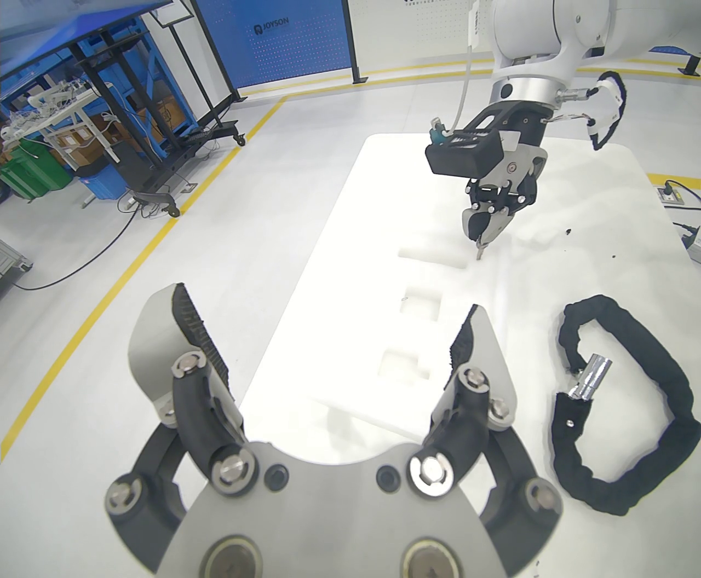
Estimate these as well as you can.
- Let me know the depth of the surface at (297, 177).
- roughly 179.3 cm
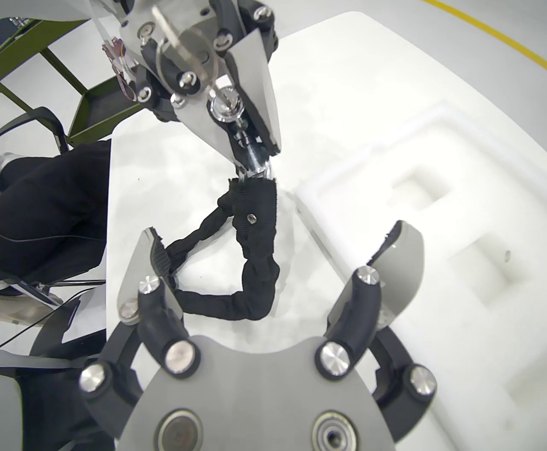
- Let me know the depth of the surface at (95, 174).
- roughly 42.0 cm
